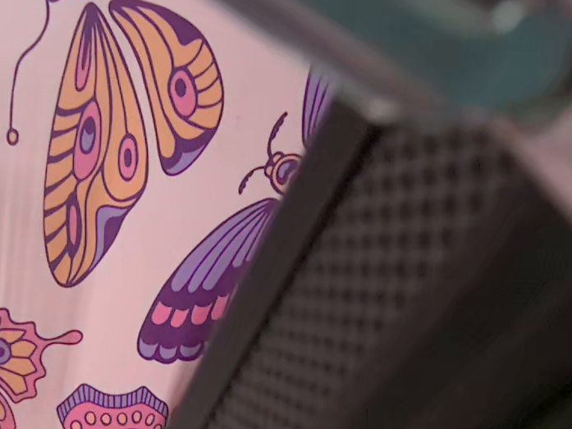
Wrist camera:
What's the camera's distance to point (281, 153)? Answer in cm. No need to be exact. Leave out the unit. 41
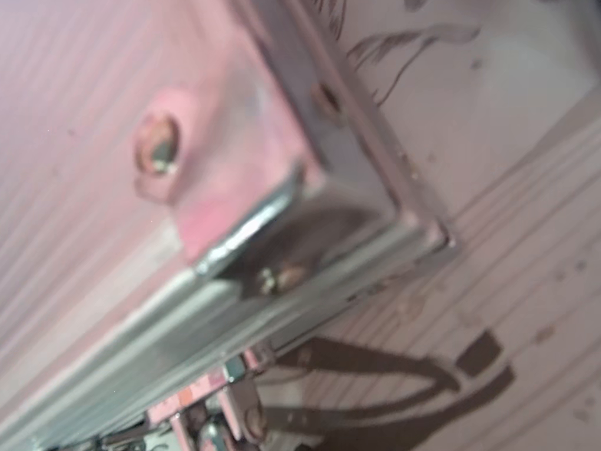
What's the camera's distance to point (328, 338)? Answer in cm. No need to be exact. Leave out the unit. 10
